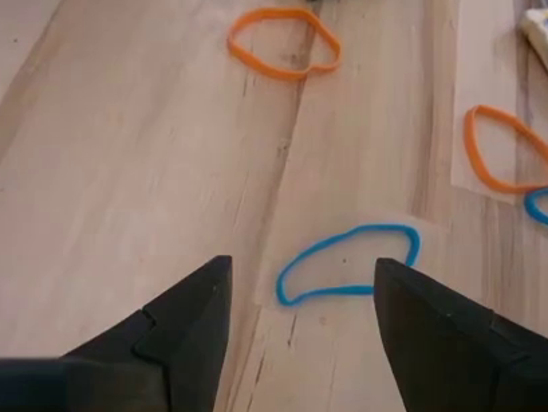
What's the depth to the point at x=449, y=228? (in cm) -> 23 centimetres
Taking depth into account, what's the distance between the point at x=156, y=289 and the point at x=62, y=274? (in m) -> 0.04 metres
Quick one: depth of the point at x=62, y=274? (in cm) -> 18 centimetres
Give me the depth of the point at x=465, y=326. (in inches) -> 3 inches
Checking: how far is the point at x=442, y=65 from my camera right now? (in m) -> 0.27 metres
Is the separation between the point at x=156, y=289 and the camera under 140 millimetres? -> no
